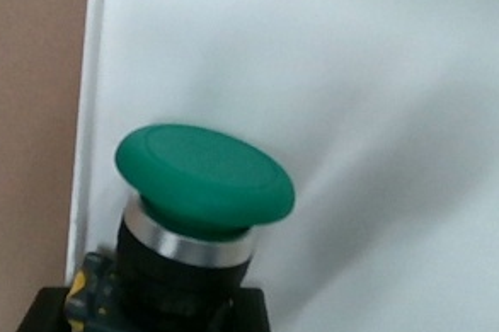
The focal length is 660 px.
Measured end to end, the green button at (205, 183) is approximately 3.8 centimetres.
